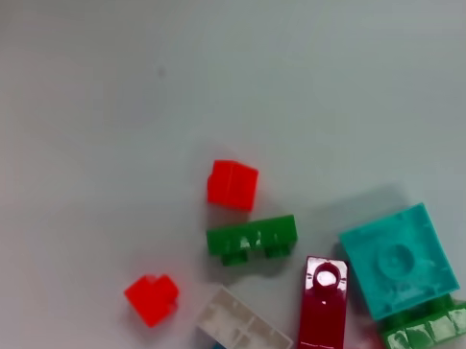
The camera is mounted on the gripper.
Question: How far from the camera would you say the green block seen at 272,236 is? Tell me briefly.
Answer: The z-distance from the camera to the green block seen at 272,236 is 20.3 cm.

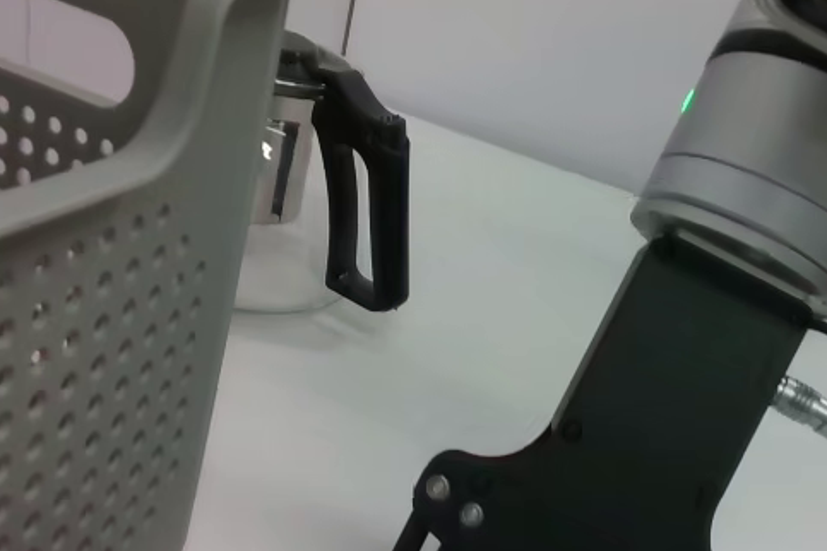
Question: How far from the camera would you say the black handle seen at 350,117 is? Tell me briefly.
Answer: The z-distance from the camera to the black handle seen at 350,117 is 46.1 cm.

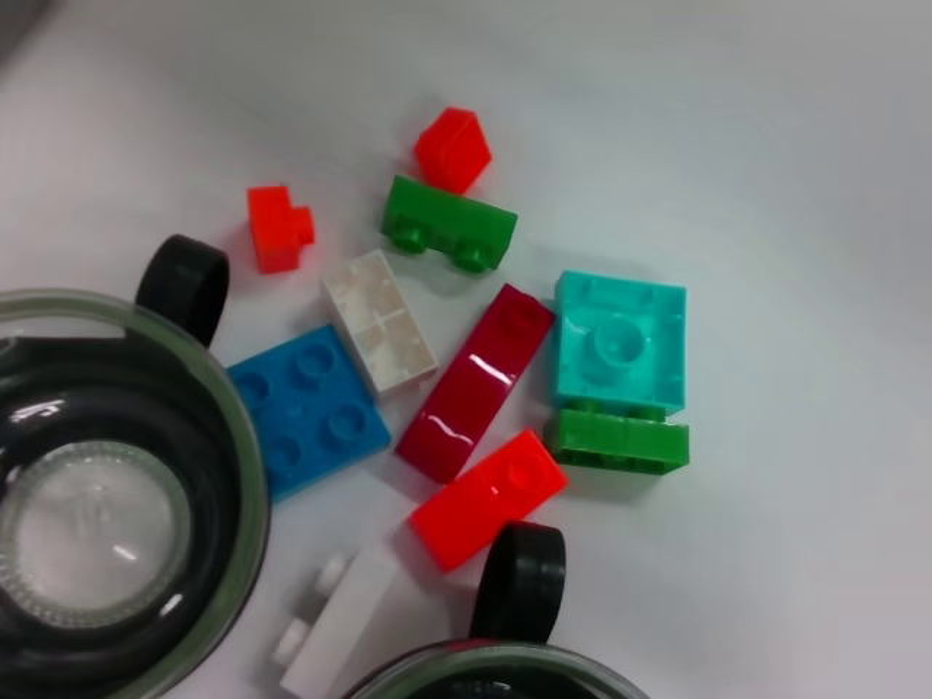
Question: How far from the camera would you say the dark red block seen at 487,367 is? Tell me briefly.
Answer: The z-distance from the camera to the dark red block seen at 487,367 is 20.7 cm.

